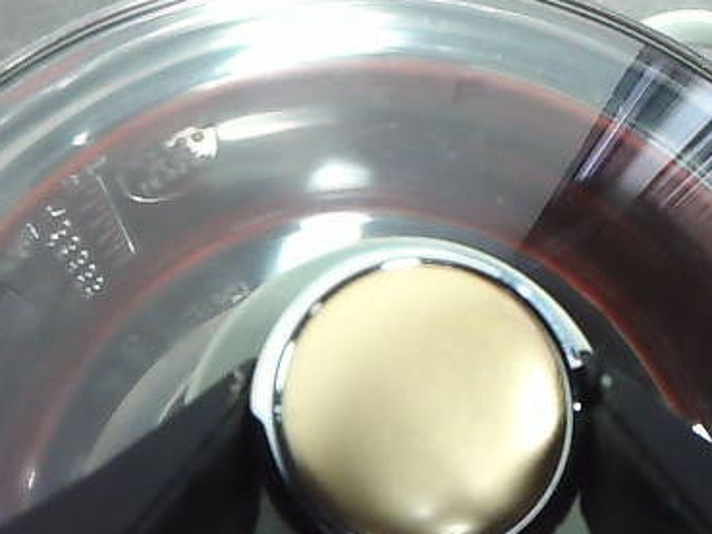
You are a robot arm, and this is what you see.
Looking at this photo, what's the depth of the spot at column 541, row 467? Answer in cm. 11.4 cm
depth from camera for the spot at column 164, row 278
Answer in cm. 22.6 cm
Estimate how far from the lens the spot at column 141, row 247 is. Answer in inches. 8.7 in
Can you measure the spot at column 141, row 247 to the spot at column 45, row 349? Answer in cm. 3.2 cm
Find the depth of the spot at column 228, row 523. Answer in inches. 4.7 in
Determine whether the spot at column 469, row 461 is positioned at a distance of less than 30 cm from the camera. yes
